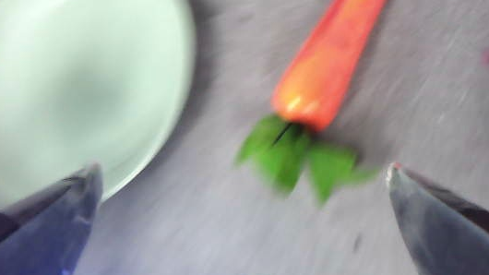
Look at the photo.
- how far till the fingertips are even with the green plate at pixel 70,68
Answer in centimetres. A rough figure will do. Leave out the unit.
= 21
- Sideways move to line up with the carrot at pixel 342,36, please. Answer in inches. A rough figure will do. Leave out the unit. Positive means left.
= -2
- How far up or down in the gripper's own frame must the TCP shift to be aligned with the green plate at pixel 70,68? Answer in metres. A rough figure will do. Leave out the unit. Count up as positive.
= -0.03
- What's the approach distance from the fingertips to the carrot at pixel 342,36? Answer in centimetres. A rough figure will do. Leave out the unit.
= 13
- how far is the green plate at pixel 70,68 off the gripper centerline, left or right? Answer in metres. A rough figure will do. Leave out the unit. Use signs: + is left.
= +0.14
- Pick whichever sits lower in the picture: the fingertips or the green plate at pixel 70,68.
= the fingertips
